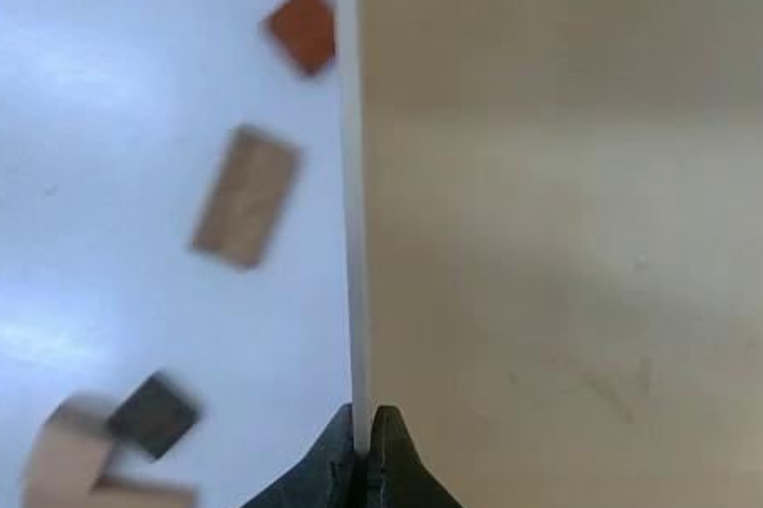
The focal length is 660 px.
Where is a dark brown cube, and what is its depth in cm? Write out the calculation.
Location: (155, 418)
Opposite edges: (131, 440), (179, 393)
Size in pixels = sqrt((179 - 131)^2 + (440 - 393)^2) = 67 px
Real size: about 3.3 cm
Depth = focal length * real size / size in pixels = 660 * 3.3 / 67 = 32.5 cm
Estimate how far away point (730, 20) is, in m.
0.136
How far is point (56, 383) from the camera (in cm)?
30.9
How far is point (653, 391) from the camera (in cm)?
18.5
